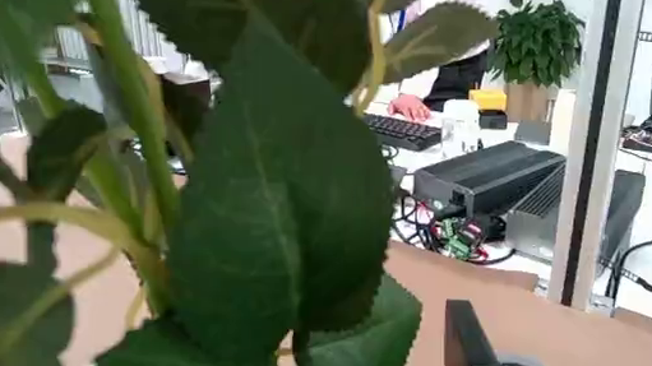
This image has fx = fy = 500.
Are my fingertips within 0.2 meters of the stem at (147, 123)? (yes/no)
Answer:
Yes
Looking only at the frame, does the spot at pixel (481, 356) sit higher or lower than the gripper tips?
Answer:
Lower
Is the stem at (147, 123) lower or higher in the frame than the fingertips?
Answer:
Higher
